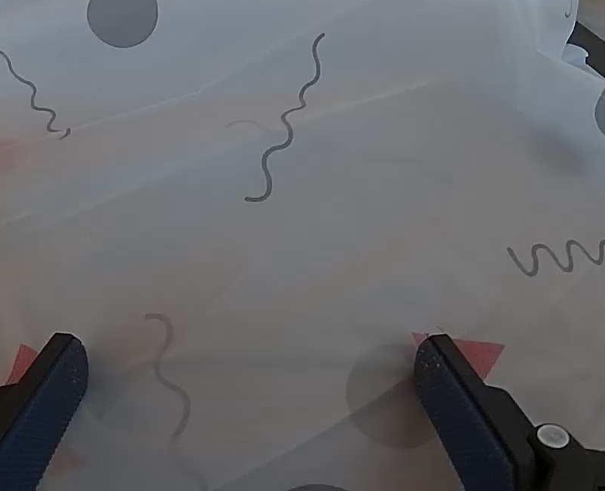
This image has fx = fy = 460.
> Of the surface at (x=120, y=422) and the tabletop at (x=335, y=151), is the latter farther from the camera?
yes
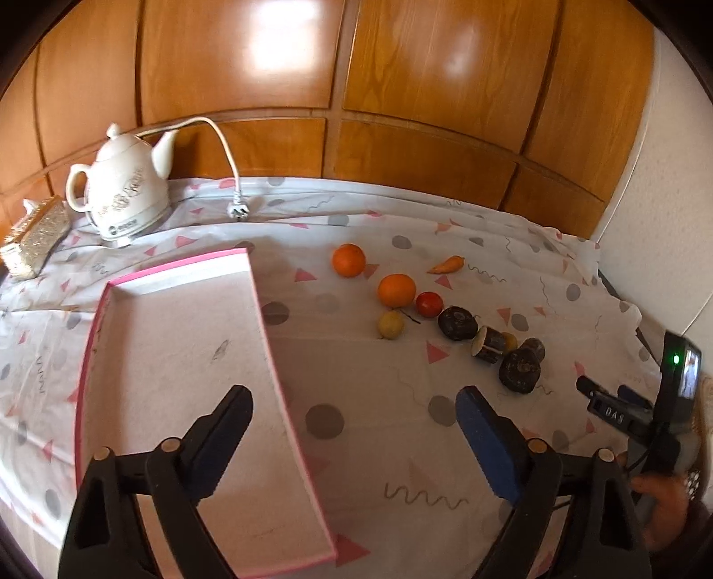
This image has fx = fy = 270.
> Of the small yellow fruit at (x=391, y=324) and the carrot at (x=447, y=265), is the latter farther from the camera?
yes
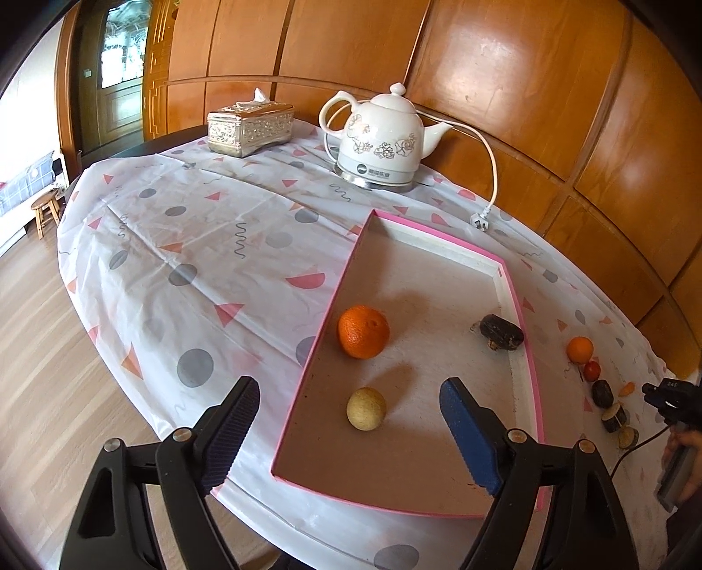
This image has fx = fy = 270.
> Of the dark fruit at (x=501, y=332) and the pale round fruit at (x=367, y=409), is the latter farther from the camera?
no
